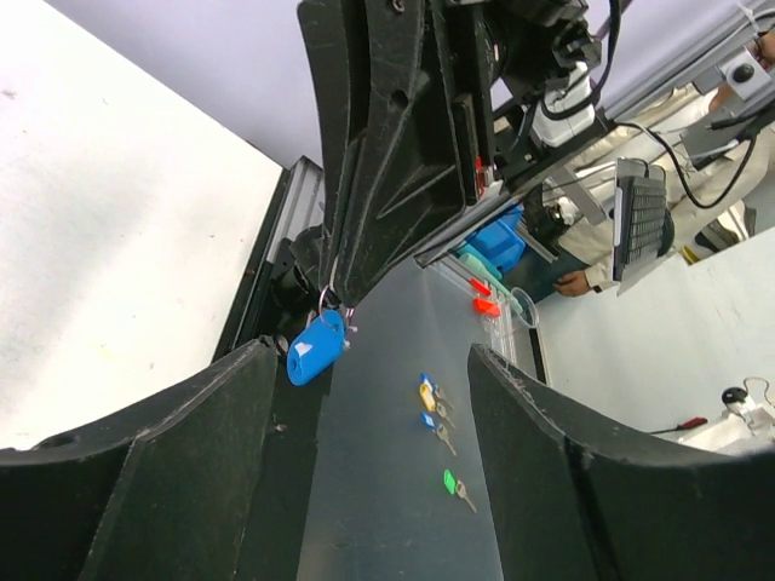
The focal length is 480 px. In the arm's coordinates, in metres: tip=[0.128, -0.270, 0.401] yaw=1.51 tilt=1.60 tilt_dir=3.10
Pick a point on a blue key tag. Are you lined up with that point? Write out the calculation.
Blue key tag: at (319, 345)
Going straight down, the gripper lands at: (60, 556)
Offset right in the picture ≈ 0.009 m
Offset up in the picture ≈ 0.031 m
Picture right, in the arm's axes = (cos(yaw), sin(yaw)) = (cos(1.51), sin(1.51)) = (0.061, 0.998)
Picture up, in the arm's axes = (-sin(yaw), cos(yaw)) = (-0.998, 0.061)
Move = offset right * picture right + offset up * picture up = 0.009 * (0.061, 0.998) + 0.031 * (-0.998, 0.061) = (-0.030, 0.011) m
Goal = tip + move = (0.128, -0.270) + (-0.030, 0.011) = (0.098, -0.259) m
Length of the move = sqrt((-0.030)^2 + 0.011^2) = 0.032 m
Lined up (within 0.02 m)? 0.032 >= 0.02, so no
